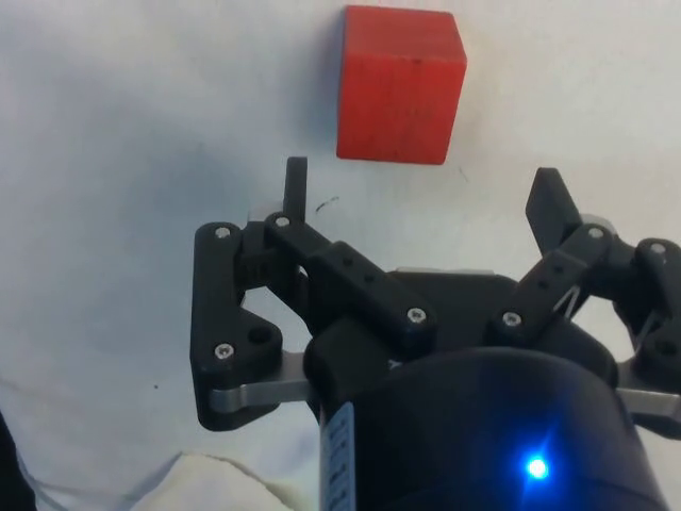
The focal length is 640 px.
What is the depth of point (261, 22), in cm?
30.0
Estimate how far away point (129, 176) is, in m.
0.357
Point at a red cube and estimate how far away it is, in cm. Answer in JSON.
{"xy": [402, 53], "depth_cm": 26.0}
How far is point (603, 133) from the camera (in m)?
0.338
